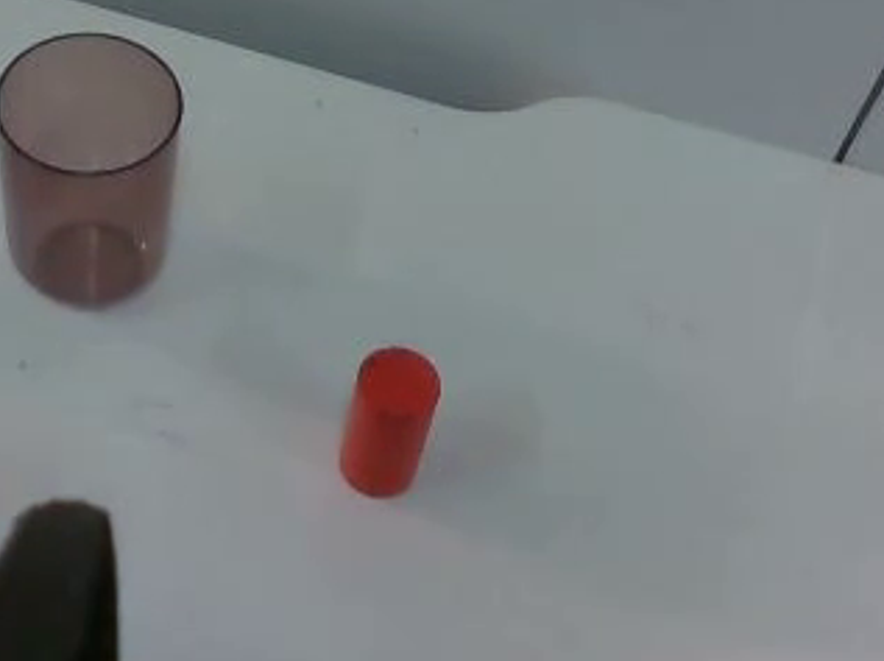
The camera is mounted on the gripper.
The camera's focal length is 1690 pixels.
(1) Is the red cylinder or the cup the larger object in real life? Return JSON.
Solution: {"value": "cup"}
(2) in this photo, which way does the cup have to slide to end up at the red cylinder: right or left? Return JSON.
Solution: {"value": "right"}
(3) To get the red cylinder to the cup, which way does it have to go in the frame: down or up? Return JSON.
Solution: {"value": "up"}
